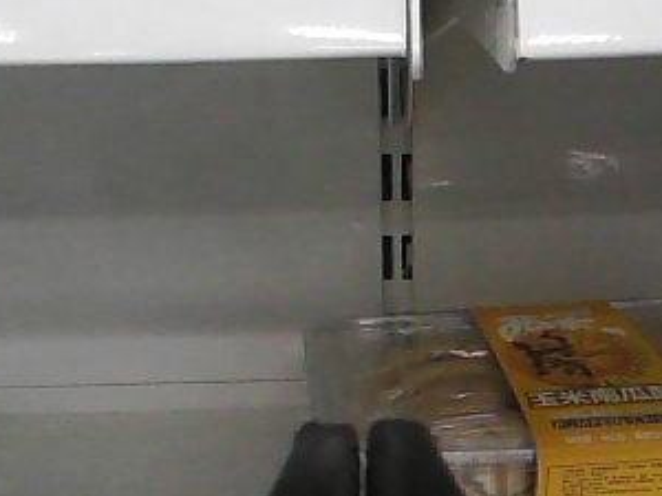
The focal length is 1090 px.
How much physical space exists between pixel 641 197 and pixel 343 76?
182mm

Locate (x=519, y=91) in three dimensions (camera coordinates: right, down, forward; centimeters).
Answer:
(10.4, -8.7, 59.7)

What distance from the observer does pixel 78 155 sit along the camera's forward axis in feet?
2.030

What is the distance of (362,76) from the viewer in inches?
23.52

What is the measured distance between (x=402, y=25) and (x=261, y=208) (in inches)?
15.28

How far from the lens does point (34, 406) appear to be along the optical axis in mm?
671

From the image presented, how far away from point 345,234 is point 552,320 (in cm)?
14.3

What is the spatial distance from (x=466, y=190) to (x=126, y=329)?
217mm

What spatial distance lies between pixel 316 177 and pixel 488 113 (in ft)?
0.338

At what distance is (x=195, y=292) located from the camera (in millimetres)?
642

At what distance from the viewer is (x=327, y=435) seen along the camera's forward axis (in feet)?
0.363

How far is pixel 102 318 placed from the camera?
0.650 meters

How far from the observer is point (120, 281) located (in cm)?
64.2

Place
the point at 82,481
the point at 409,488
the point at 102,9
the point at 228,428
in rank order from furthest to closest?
the point at 228,428
the point at 82,481
the point at 102,9
the point at 409,488

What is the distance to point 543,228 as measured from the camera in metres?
0.621

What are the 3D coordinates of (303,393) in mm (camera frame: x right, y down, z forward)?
(-16, 88, 658)

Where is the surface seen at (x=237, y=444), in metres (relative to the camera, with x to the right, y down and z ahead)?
(-0.053, 0.113, 0.628)

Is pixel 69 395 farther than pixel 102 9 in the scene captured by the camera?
Yes

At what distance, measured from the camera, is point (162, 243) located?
63.3 cm

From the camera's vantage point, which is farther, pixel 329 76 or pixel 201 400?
pixel 201 400

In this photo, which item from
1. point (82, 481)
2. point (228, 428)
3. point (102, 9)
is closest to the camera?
point (102, 9)

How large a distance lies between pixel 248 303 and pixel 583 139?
0.215 m
